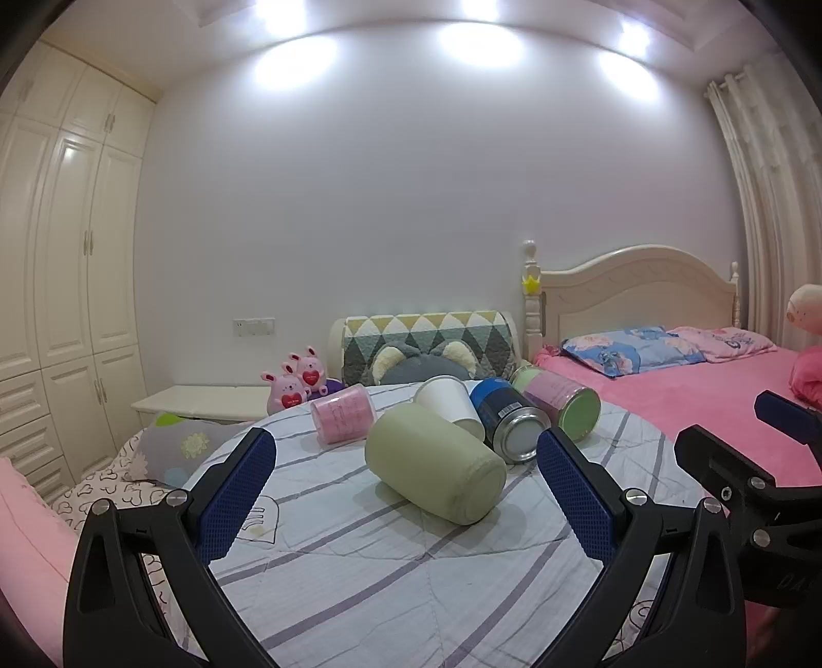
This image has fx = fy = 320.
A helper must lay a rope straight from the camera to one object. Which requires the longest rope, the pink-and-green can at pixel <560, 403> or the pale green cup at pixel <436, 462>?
The pink-and-green can.

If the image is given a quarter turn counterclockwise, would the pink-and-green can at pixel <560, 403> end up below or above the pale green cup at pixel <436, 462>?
Above.

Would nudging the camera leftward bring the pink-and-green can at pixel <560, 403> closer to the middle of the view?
No.

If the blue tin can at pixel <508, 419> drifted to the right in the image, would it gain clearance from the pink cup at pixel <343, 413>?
Yes.

